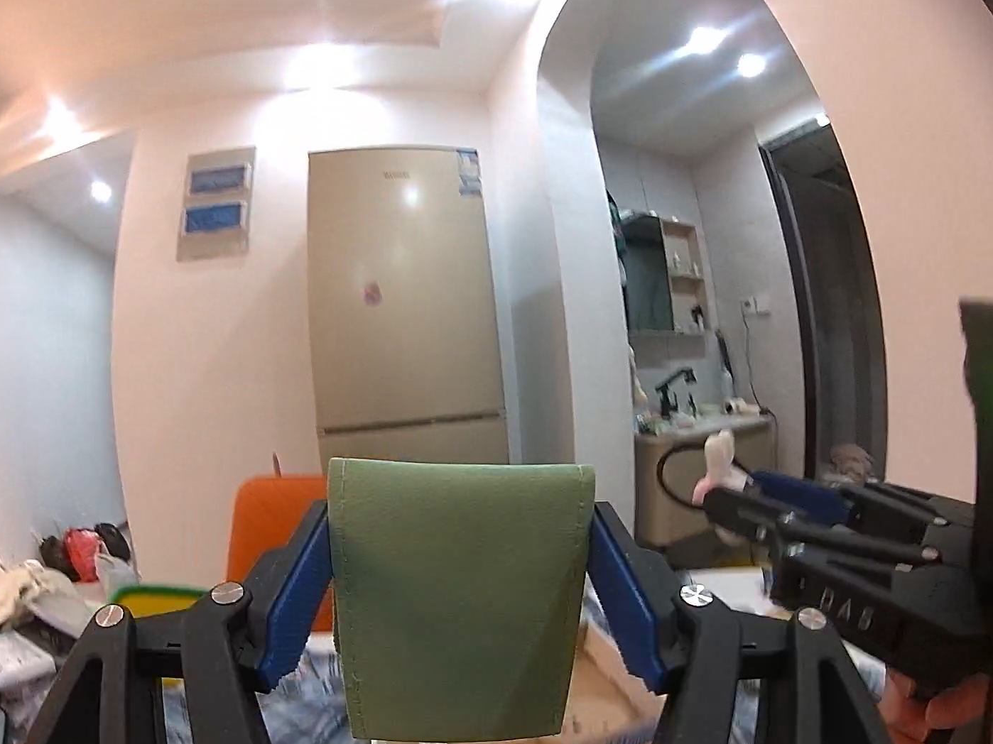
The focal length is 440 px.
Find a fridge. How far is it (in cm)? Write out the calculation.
Position in the image: (403, 303)
Edge pixels: (308, 315), (494, 300)
Size in the image = sqrt((494 - 308)^2 + (315 - 300)^2) = 187 px
Physical size ≈ 52.1 cm
Distance = focal length * physical size / size in the image = 440 * 52.1 / 187 = 122.6 cm
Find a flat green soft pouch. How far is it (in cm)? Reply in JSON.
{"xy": [452, 594], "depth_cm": 10.7}
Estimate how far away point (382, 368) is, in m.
1.148
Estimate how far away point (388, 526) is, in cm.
10.8
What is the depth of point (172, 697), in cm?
22.3
